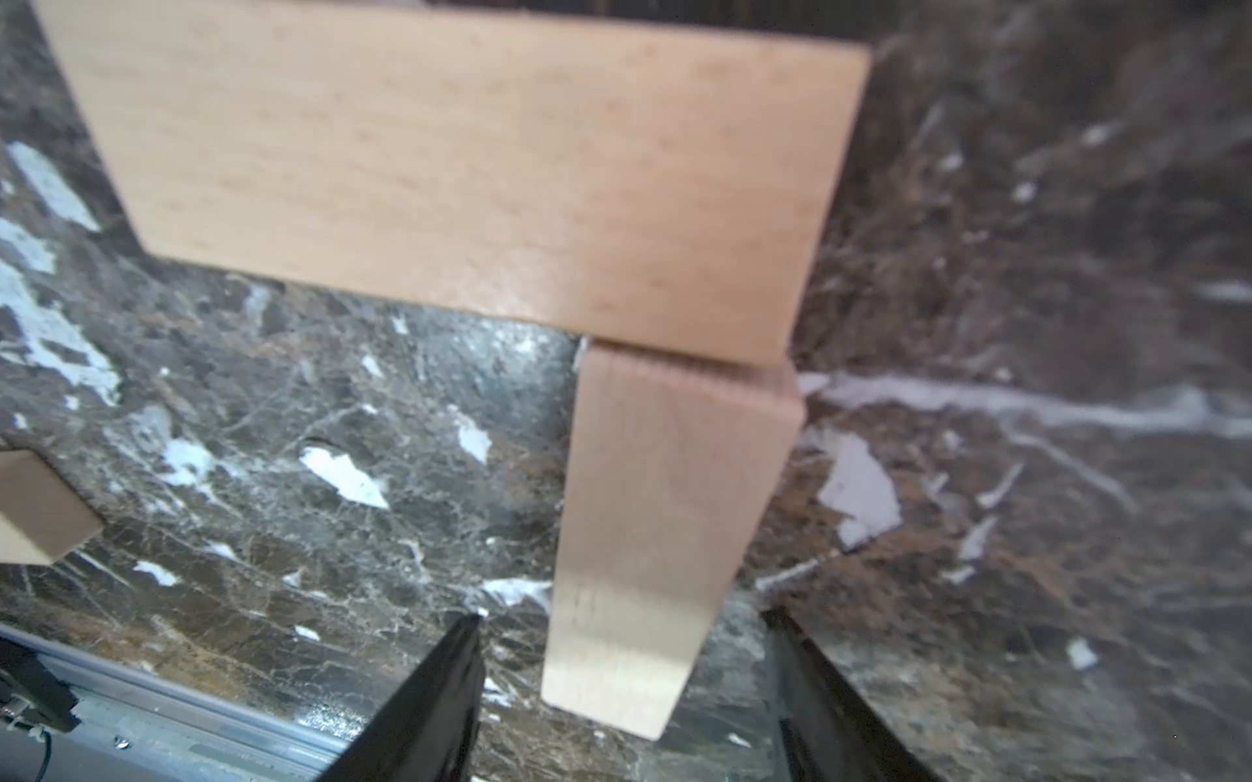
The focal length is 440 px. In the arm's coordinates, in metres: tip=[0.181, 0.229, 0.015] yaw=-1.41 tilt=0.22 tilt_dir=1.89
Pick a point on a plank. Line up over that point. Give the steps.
Plank: pixel (685, 427)
Going straight down, the gripper lands at: (624, 642)
Error right in the picture ~ 0.010 m
Error up in the picture ~ 0.058 m
Picture right, in the arm's axes = (cos(yaw), sin(yaw)) = (cos(-1.41), sin(-1.41)) = (0.160, -0.987)
Picture up, in the arm's axes = (-sin(yaw), cos(yaw)) = (0.987, 0.160)
Move = error right * picture right + error up * picture up = 0.010 * (0.160, -0.987) + 0.058 * (0.987, 0.160) = (0.059, -0.001) m
Target = tip + move = (0.181, 0.229) + (0.059, -0.001) = (0.240, 0.228) m
Length of the move = sqrt(0.059**2 + (-0.001)**2) = 0.059 m
Already lined up (within 0.02 m)? 0.059 >= 0.02, so no
